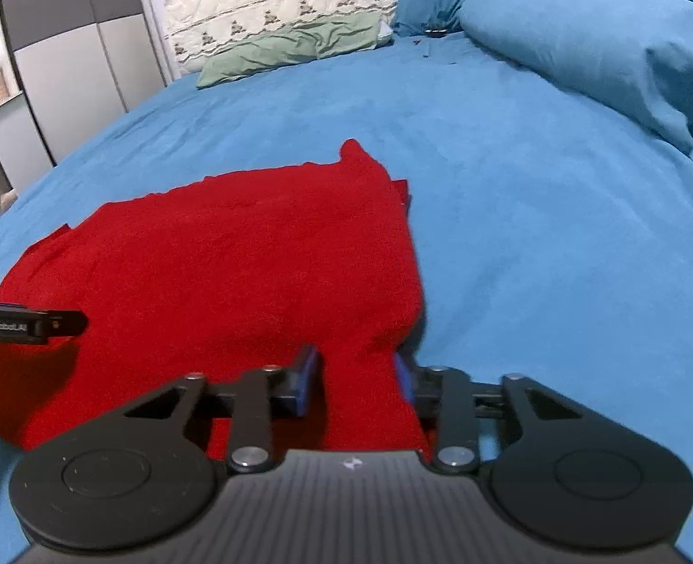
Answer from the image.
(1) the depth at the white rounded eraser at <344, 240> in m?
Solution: Not visible.
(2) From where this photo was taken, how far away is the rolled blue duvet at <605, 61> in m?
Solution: 0.232 meters.
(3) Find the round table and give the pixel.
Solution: Not visible.
